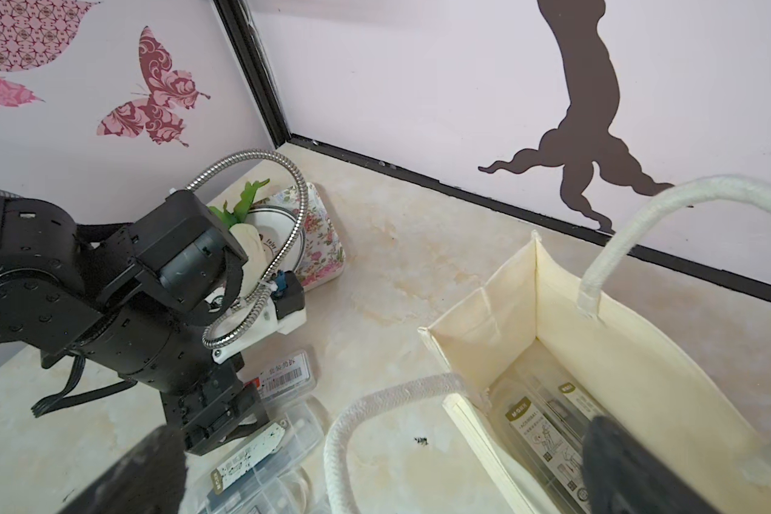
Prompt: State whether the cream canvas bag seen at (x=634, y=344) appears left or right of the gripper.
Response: right

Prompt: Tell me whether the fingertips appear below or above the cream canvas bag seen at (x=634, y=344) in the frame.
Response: Below

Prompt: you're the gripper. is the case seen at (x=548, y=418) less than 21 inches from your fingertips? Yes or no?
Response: Yes

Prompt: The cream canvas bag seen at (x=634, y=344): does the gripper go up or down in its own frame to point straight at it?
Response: down

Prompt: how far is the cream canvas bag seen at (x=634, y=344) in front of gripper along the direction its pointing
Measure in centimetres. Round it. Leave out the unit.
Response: 15

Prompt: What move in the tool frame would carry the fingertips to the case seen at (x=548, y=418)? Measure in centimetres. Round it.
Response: right by 13, down by 20, forward by 17

